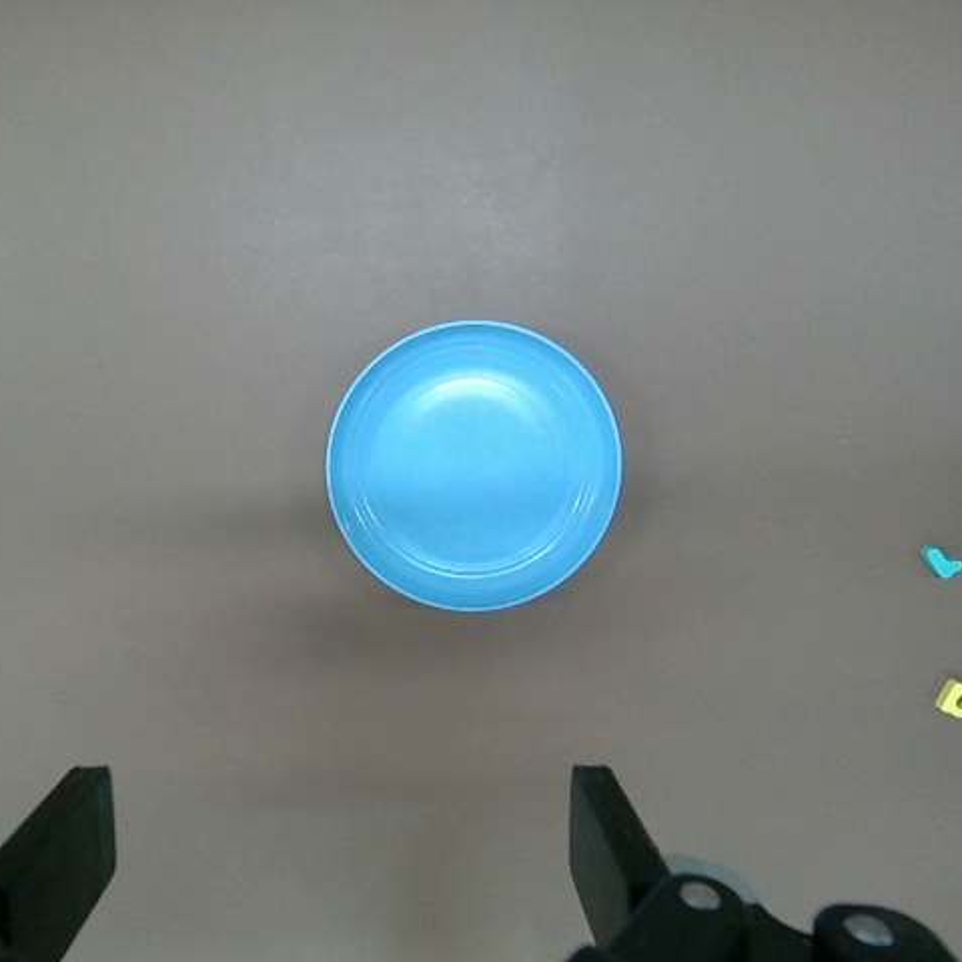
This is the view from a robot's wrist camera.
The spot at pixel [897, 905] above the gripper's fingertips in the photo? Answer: Nope
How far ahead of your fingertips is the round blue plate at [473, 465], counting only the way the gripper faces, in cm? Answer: 38 cm
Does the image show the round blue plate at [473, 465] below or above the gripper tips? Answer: Above
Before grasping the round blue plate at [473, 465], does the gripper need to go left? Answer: Nope
